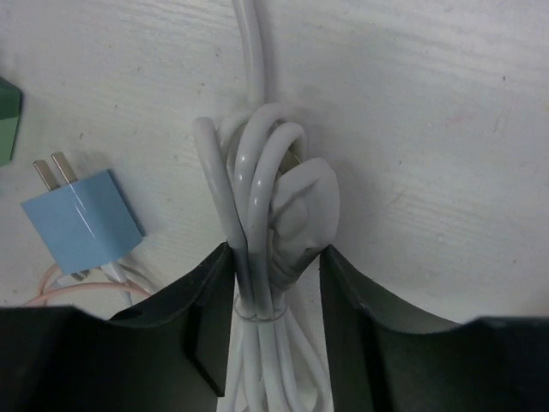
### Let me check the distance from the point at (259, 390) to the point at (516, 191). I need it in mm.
149

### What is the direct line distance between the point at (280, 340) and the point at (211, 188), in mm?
78

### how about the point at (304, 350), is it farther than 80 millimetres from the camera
Yes.

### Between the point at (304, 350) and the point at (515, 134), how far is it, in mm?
145

